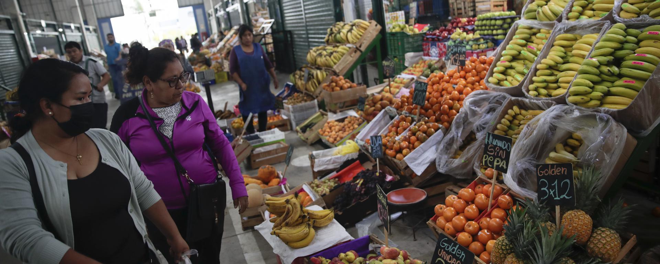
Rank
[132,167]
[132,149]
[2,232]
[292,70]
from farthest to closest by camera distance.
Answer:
[292,70]
[132,149]
[132,167]
[2,232]

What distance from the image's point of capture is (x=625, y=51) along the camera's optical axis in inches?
106

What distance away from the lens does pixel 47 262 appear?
132 cm

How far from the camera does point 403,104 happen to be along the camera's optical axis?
4645 millimetres

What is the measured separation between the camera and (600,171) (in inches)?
88.1

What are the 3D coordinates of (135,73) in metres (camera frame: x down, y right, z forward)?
(-0.30, -0.98, 2.00)

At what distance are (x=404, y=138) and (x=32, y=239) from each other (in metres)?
3.10

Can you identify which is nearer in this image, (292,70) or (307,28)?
(307,28)

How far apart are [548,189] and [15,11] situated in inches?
655

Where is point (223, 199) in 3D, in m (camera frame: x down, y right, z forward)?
(0.38, -0.60, 2.24)

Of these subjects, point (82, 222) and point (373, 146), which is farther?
point (373, 146)

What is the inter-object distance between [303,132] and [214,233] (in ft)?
14.4

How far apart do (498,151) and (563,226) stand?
0.60m

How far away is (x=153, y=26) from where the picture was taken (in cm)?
3947

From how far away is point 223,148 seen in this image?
7.56 feet

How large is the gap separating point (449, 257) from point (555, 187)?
2.07 ft

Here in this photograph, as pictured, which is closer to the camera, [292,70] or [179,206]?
[179,206]

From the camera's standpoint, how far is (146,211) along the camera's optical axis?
5.88 ft

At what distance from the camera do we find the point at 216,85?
1462 centimetres

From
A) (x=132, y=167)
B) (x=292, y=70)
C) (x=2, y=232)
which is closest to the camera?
(x=2, y=232)

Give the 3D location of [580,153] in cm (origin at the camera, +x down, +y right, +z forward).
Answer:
(14, 158, 250)

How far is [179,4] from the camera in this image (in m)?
35.1

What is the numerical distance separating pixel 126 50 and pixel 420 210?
39.9 ft
